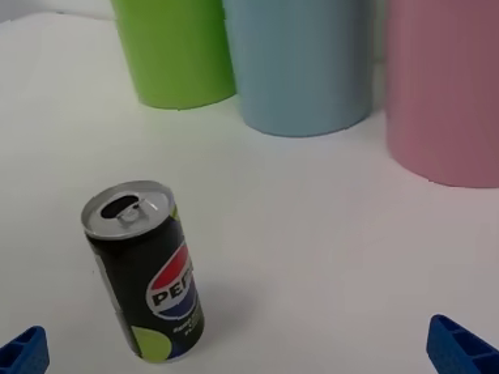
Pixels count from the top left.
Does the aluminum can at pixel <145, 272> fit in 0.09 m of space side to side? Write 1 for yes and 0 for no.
1

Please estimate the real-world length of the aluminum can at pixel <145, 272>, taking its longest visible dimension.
0.112 m

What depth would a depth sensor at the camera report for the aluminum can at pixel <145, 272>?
0.279 m

